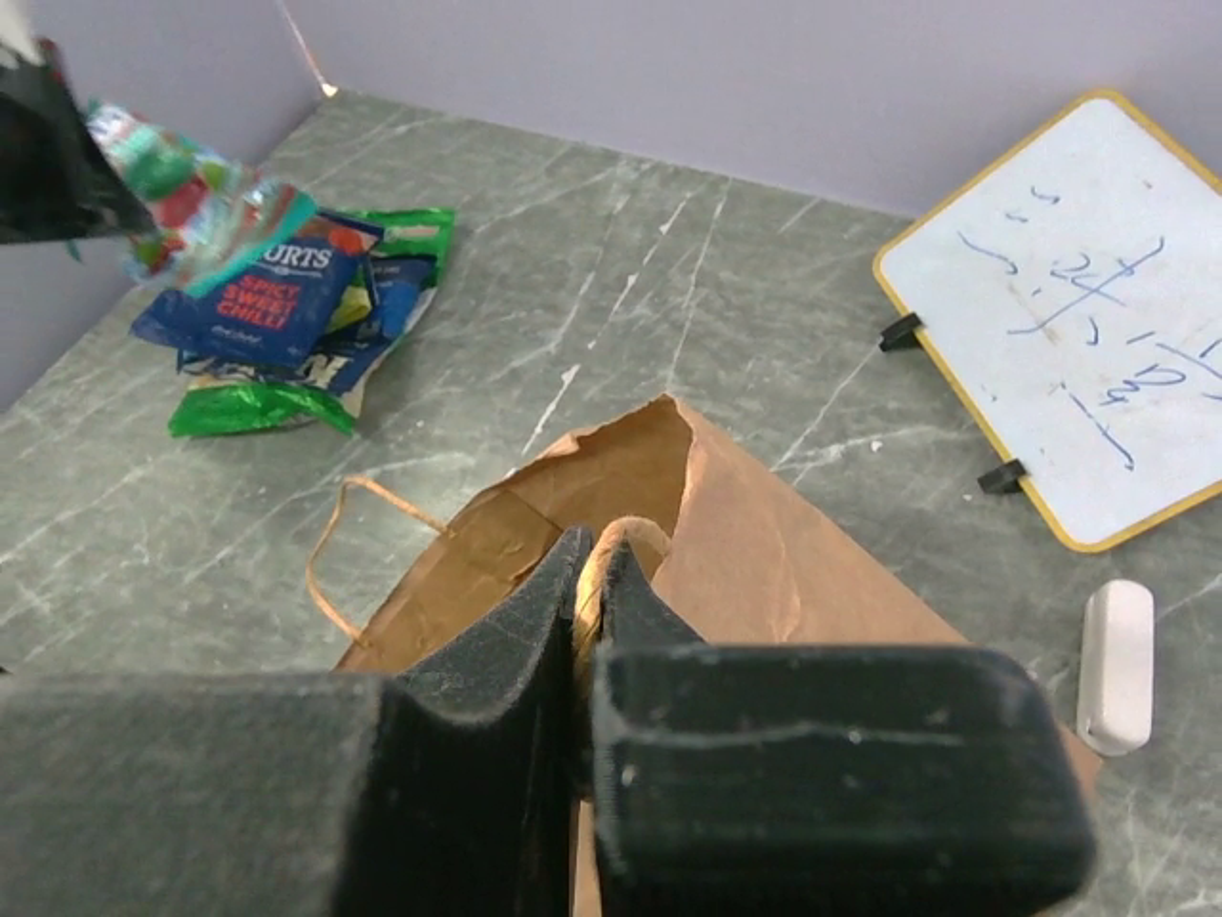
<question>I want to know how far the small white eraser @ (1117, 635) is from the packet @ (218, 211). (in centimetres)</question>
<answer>64.8 cm</answer>
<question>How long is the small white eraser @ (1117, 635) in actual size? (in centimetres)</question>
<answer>10.5 cm</answer>
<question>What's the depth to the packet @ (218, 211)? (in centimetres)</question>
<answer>51.2 cm</answer>
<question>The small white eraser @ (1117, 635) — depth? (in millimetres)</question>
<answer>457 mm</answer>
